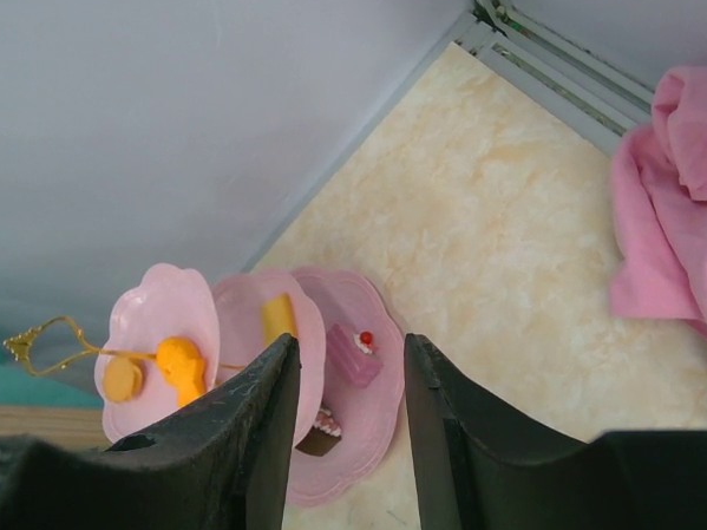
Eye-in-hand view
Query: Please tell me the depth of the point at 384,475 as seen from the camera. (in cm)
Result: About 50.2 cm.
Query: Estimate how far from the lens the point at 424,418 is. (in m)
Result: I'd estimate 0.099 m.
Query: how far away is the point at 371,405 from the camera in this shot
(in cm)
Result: The point at 371,405 sits about 52.5 cm away.
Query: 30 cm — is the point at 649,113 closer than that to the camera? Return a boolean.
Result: False
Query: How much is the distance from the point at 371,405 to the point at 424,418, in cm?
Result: Just about 44.1 cm.
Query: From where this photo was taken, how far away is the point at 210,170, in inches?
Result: About 24.3 in from the camera.
